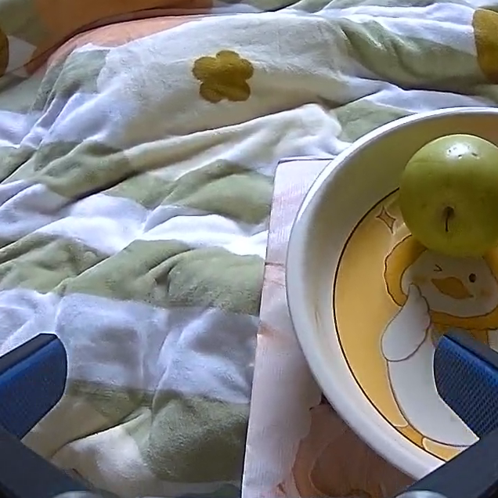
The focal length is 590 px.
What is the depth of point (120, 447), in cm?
39.8
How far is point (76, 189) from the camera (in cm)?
55.1
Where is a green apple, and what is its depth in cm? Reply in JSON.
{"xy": [460, 197], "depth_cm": 21.9}
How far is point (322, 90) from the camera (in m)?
0.610
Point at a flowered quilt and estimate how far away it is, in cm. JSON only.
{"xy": [46, 130], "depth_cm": 61.3}
